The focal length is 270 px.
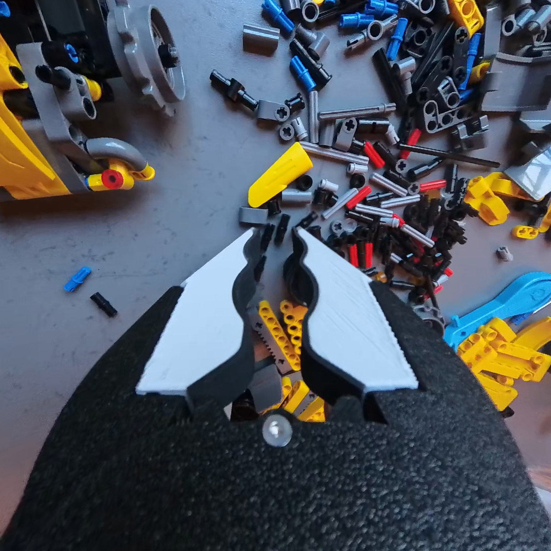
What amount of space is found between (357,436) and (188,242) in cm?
12.8

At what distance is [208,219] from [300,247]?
0.184ft

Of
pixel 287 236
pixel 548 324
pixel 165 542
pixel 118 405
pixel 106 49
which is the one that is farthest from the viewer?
pixel 548 324

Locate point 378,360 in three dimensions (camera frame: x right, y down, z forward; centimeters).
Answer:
(2.7, 2.2, 7.1)

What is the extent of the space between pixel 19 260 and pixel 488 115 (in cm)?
26.5

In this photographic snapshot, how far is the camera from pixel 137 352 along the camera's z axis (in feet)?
0.240

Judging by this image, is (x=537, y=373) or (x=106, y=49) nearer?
(x=106, y=49)

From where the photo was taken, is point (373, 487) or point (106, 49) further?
point (106, 49)

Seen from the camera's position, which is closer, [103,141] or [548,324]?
[103,141]

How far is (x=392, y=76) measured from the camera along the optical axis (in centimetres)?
12.5

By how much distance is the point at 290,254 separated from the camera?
161mm

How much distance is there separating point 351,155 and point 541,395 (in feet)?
0.892

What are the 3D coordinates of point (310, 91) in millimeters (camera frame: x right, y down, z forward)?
(17, -89, 124)

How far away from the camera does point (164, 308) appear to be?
0.086 meters

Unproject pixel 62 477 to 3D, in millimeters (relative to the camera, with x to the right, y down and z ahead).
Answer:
(-38, 36, 51)

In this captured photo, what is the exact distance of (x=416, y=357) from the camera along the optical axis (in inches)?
2.82

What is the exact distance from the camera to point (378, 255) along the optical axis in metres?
0.166

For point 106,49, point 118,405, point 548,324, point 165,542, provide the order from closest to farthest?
point 165,542
point 118,405
point 106,49
point 548,324

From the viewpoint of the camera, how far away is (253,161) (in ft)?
0.453

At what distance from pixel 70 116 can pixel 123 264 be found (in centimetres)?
7.9

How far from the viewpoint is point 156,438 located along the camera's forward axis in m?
0.053

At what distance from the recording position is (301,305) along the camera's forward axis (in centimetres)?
15.4

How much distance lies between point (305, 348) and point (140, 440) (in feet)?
0.138
